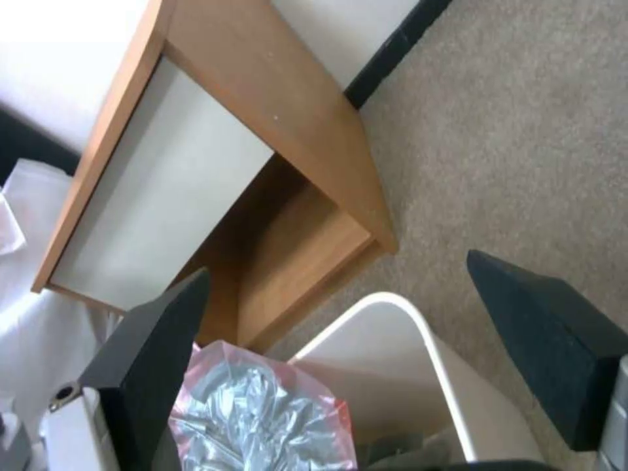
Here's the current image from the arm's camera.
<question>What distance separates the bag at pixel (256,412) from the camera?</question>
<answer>The scene depth at the bag at pixel (256,412) is 11 inches.</answer>
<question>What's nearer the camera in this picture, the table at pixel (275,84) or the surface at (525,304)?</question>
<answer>From the camera's viewpoint, the closer of the table at pixel (275,84) and the surface at (525,304) is the surface at (525,304).</answer>
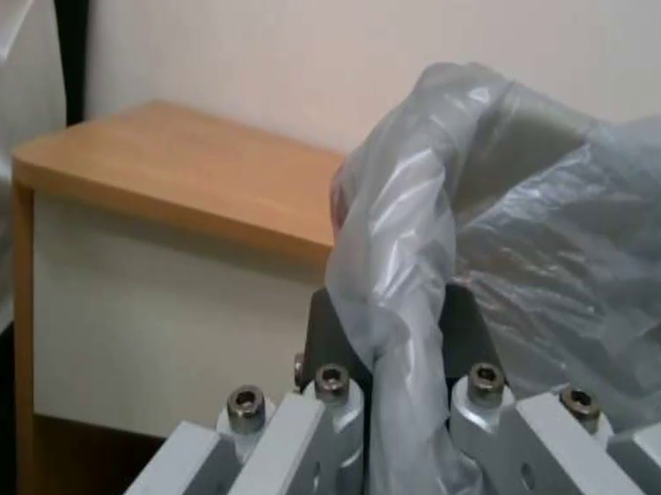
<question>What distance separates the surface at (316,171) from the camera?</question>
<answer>The scene depth at the surface at (316,171) is 20 inches.</answer>
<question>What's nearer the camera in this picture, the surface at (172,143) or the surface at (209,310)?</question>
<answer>From the camera's viewpoint, the closer of the surface at (172,143) and the surface at (209,310) is the surface at (209,310).</answer>
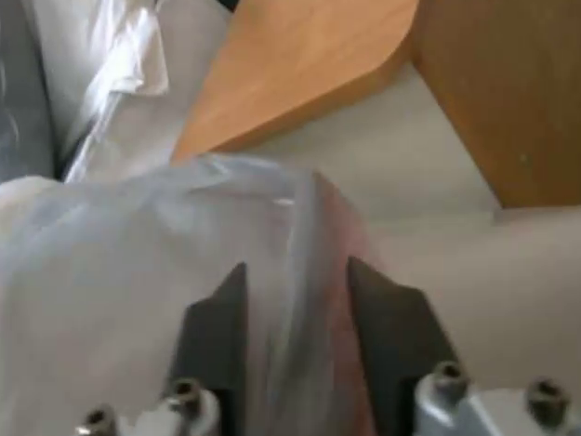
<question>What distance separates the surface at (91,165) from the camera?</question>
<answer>The scene depth at the surface at (91,165) is 25 inches.</answer>
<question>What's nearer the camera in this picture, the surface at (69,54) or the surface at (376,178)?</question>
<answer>From the camera's viewpoint, the closer of the surface at (69,54) and the surface at (376,178) is the surface at (376,178).</answer>
